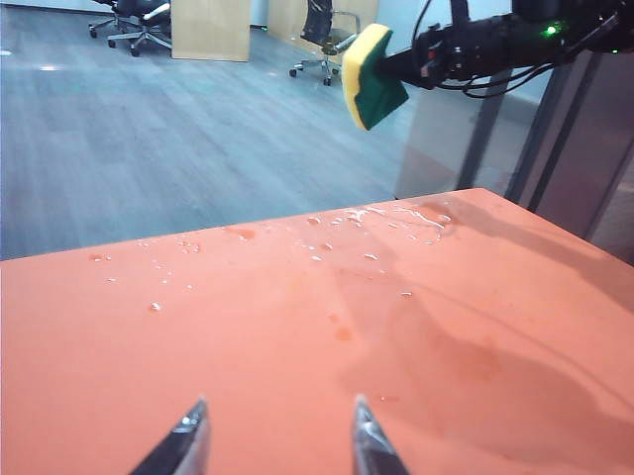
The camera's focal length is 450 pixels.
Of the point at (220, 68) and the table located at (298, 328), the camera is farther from the point at (220, 68).
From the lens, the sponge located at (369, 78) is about 1.7 feet away.
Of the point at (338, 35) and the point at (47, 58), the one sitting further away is the point at (338, 35).
